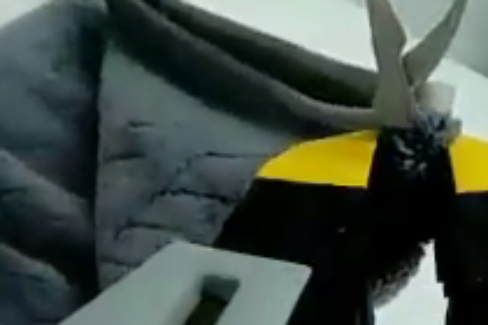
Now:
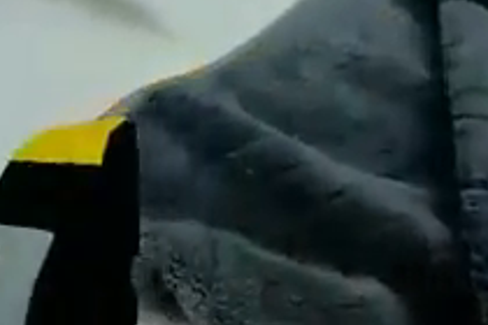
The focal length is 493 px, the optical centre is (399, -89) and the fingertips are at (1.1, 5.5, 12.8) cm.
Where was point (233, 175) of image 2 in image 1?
out of view
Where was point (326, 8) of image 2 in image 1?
[28, 37]
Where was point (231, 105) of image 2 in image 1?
out of view
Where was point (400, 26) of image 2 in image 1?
[87, 66]
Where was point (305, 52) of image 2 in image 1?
[6, 72]
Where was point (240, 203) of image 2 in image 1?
out of view
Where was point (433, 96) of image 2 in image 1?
[93, 129]
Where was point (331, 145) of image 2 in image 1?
[20, 151]
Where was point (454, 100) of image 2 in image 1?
[104, 136]
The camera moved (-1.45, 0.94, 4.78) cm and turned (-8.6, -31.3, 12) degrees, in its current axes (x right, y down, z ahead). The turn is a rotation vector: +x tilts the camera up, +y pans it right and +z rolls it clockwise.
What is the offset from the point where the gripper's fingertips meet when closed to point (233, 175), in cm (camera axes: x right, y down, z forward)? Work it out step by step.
In image 1: out of view, so can't triangulate
Depth by eye ≈ 14.3 cm
Right of the camera ≈ -5.6 cm
Down from the camera ≈ 9.0 cm
From the fingertips = (right, down, depth) - fingertips = (-5.6, 9.0, 14.3) - (1.1, 5.5, 12.8) = (-6.7, 3.5, 1.5) cm
Would the fingertips close on that exact spot? no
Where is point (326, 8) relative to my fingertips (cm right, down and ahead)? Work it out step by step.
In image 1: (28, 37)
Lens distortion: too large to triangulate
Depth by eye ≈ 28.8 cm
Right of the camera = (x - centre x) · depth / focal length = (326 - 399) · 28.8 / 493 = -4.3 cm
Down from the camera = (y - centre y) · depth / focal length = (8 - (-89)) · 28.8 / 493 = 5.7 cm
From the fingertips = (right, down, depth) - fingertips = (-4.3, 5.7, 28.8) - (1.1, 5.5, 12.8) = (-5.4, 0.2, 16.0) cm
Would the fingertips close on that exact spot? no
